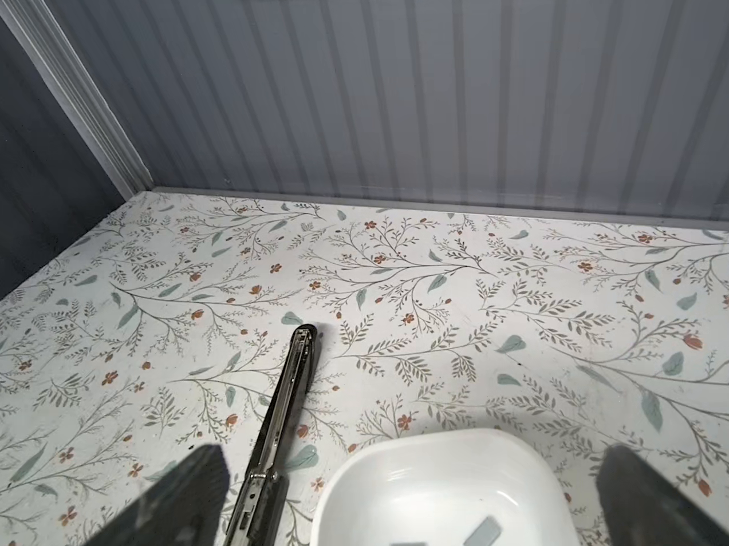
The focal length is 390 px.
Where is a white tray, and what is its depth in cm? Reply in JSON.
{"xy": [420, 488], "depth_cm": 30.4}
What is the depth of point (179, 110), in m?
0.66
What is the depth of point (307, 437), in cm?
36.0
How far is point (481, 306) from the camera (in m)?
0.45
